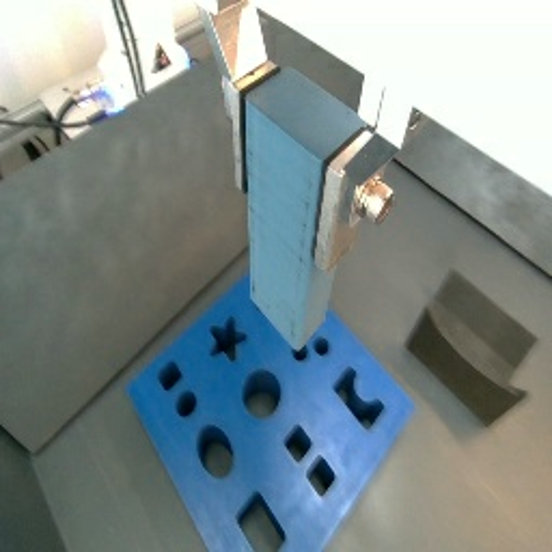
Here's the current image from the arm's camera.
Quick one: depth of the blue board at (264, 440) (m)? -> 0.347 meters
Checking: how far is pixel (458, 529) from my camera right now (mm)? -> 354 millimeters
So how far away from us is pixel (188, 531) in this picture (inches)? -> 13.8 inches
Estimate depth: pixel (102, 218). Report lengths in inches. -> 15.9 inches
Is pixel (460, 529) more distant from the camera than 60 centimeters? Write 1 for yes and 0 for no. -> 0
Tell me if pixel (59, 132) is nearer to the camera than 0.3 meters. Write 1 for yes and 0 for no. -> 0
